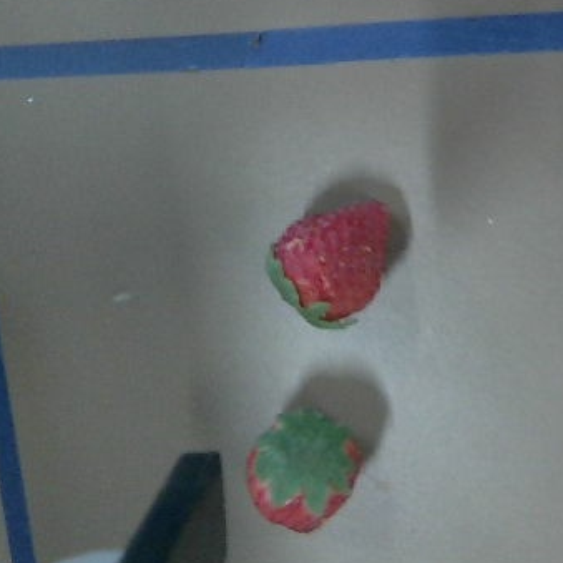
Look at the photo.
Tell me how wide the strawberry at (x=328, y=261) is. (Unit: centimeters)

3.7 centimeters

